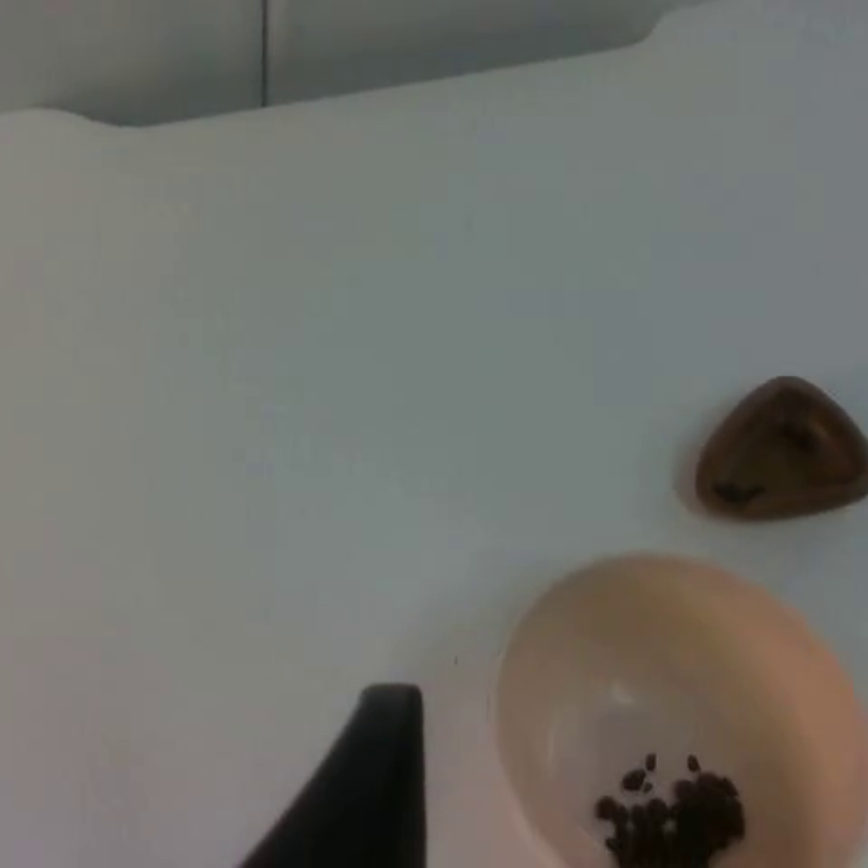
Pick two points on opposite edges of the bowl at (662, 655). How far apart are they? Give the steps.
Real size: about 14.0 cm
Opposite edges: (494, 711), (863, 711)
Apparent size = 863 - 494 = 369 px
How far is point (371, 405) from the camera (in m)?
0.548
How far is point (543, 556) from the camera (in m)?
0.516
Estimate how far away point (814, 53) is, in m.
0.770
